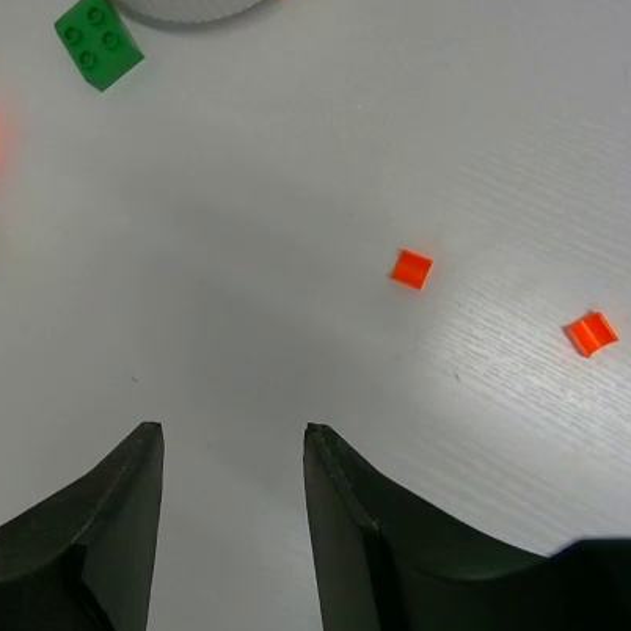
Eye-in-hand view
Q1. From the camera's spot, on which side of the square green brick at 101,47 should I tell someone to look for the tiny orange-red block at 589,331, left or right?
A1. right

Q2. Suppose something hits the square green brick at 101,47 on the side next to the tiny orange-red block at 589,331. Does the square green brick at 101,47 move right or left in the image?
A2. left

